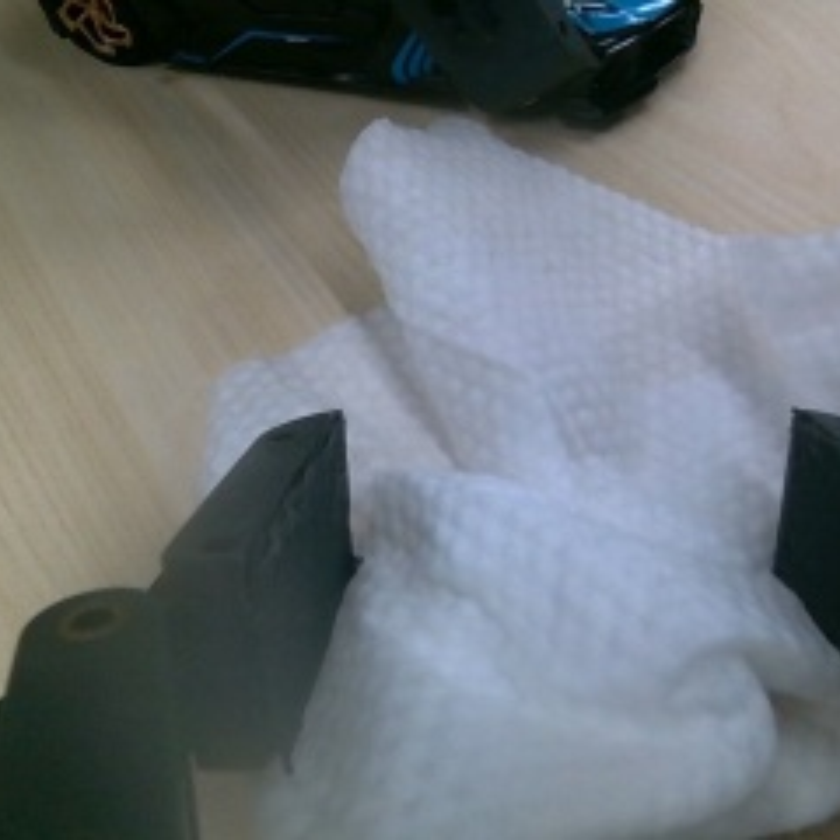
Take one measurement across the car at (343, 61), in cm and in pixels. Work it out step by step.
True span ≈ 12.3 cm
Endpoints: (103, 61), (677, 61)
Span in pixels = 677 - 103 = 574 px
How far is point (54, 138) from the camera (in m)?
0.158
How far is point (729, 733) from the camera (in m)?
0.078
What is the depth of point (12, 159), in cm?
15.5
